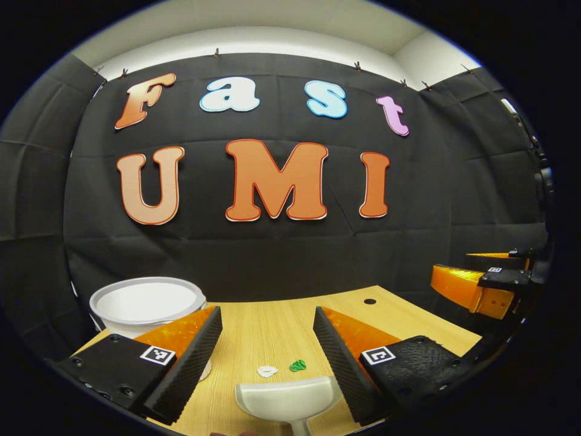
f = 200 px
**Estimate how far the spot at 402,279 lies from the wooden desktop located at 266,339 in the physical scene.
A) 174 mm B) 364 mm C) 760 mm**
C)

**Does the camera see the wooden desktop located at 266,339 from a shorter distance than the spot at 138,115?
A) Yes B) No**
A)

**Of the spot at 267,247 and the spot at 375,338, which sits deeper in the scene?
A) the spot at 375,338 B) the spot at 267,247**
B)

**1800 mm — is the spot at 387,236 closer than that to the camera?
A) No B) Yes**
B)

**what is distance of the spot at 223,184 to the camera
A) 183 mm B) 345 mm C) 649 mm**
C)

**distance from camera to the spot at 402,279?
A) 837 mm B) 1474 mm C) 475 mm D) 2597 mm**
A)

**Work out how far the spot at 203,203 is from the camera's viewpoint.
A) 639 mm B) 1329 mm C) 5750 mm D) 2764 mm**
A)

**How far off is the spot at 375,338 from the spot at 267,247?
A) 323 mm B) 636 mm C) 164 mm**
B)

